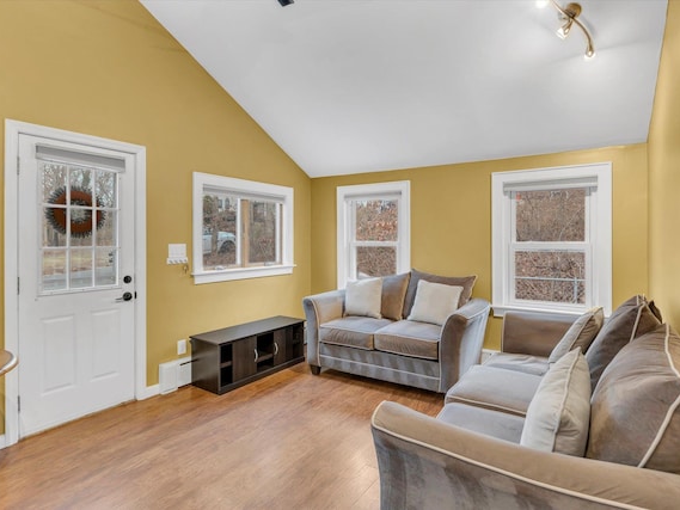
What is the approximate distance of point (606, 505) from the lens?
2.85 ft

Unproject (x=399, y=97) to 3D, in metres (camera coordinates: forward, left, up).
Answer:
(3.36, -0.52, 1.37)

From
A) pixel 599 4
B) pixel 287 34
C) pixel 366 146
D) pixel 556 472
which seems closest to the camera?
pixel 556 472

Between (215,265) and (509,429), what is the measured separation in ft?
10.1

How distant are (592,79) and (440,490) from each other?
9.66ft

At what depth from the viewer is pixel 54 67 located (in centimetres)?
273

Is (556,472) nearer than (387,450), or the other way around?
(556,472)

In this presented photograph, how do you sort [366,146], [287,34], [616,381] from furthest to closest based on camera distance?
1. [366,146]
2. [287,34]
3. [616,381]

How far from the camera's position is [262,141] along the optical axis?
4318 millimetres

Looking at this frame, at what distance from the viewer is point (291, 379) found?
3.65 metres

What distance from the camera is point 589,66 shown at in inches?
104

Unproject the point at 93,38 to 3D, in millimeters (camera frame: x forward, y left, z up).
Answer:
(2927, 1825, 1607)

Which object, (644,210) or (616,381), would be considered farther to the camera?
(644,210)

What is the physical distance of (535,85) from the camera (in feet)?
9.48

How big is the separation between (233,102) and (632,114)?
354 centimetres

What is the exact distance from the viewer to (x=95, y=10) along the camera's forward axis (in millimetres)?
2929

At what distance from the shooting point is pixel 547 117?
316 centimetres

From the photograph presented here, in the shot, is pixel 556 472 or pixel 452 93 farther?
pixel 452 93

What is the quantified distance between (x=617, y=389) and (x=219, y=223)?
3.57 meters

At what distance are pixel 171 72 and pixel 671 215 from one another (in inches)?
150

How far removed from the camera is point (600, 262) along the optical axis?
3295 millimetres

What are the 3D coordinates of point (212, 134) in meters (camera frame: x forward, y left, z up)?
(3.77, 1.23, 1.17)

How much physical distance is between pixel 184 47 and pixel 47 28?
3.54 feet
